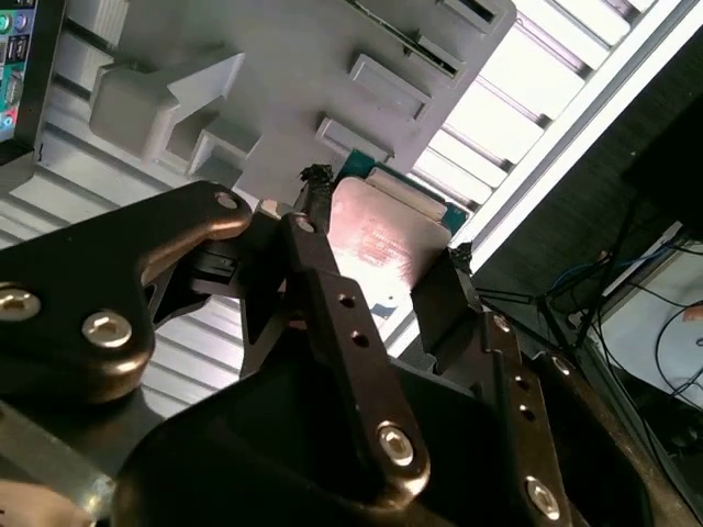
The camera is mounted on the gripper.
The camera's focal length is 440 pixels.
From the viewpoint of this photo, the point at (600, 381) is 42.8 inches away.
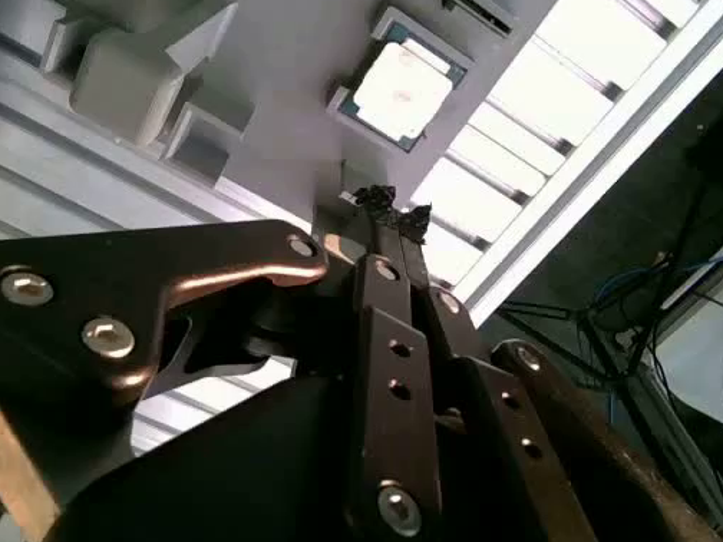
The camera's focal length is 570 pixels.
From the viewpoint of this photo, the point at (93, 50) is 6.9 inches away.
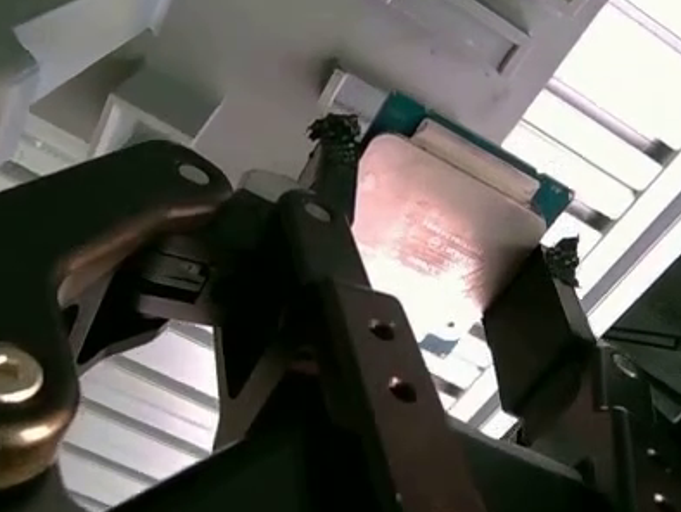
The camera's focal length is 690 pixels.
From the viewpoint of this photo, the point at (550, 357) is 5.0 inches away.
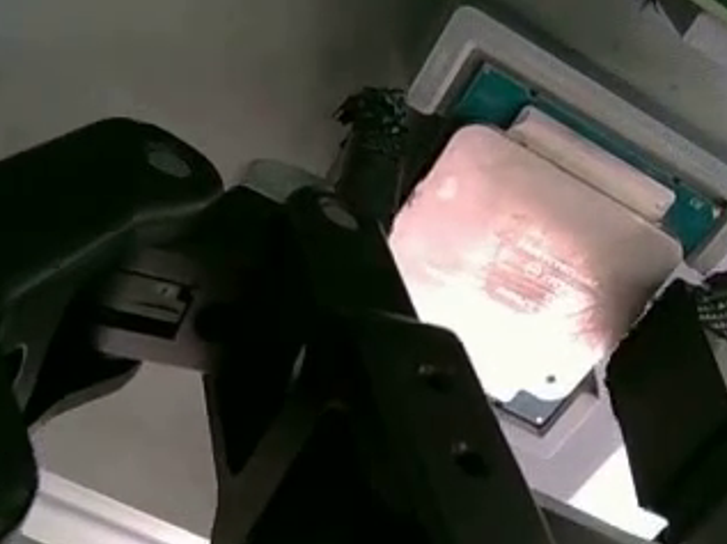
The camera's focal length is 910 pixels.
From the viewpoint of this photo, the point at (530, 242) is 5.5 inches away.
